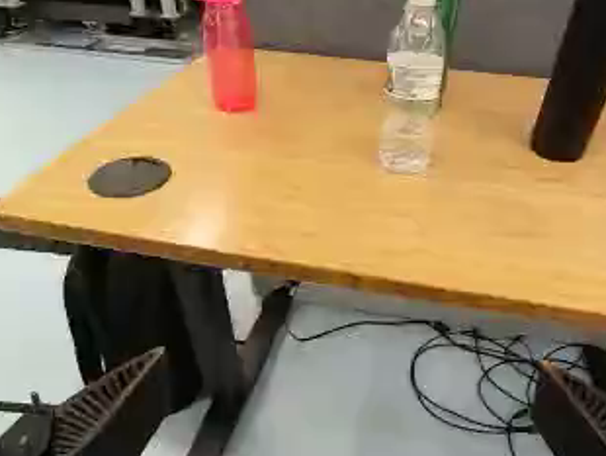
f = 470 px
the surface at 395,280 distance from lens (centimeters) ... 43.9
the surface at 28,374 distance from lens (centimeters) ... 122.4
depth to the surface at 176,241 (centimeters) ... 49.4
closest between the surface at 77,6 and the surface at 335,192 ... surface at 335,192
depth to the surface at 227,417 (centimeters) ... 107.1
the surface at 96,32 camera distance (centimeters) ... 343.0
